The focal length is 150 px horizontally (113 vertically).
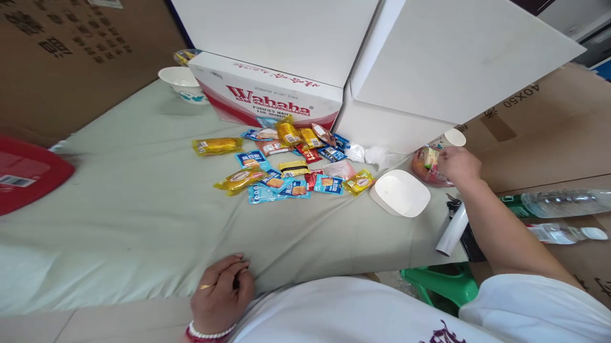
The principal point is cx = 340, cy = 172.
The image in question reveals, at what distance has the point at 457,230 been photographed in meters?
0.454

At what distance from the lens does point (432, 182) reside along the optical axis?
0.544 meters

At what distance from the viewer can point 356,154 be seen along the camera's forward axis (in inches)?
20.56

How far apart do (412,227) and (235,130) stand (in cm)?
66.3

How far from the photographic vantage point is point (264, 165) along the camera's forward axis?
0.424 metres

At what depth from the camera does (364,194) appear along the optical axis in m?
0.459

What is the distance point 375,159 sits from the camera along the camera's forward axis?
52.5 cm

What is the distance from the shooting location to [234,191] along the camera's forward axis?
0.351 metres

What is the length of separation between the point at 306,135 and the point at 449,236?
0.575 m

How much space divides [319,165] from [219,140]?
274 mm

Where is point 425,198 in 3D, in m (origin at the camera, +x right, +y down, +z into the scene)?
(0.269, 0.111, 0.478)

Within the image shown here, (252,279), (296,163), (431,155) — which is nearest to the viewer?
(252,279)

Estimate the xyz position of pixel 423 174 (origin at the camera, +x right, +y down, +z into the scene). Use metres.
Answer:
(0.305, 0.012, 0.555)

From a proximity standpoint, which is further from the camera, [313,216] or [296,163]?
[296,163]

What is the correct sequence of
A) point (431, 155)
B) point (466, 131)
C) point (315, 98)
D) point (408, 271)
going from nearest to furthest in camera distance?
point (315, 98), point (431, 155), point (466, 131), point (408, 271)

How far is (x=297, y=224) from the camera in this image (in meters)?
0.366

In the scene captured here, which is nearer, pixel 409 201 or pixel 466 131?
pixel 409 201

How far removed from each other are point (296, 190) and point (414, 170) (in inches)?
17.17

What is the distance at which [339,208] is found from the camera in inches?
16.30

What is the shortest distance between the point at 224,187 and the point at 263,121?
0.891 feet

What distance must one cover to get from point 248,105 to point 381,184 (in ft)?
1.619

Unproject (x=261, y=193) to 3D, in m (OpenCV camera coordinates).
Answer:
(-0.200, 0.073, 0.380)

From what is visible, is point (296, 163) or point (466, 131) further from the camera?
point (466, 131)
